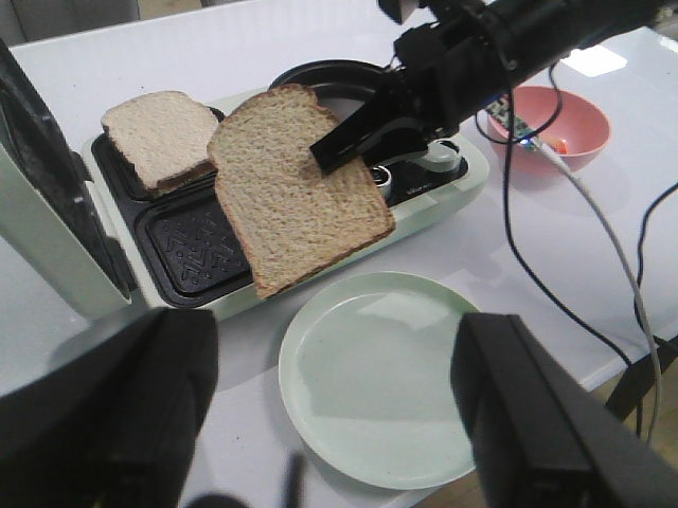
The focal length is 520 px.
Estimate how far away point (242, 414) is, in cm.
40.2
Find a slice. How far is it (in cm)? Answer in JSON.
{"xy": [300, 219], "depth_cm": 35.3}
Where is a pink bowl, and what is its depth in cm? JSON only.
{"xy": [580, 127], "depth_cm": 61.3}
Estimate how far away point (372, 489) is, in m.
0.367
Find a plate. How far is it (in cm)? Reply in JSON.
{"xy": [366, 351], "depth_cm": 43.6}
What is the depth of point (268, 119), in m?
0.374
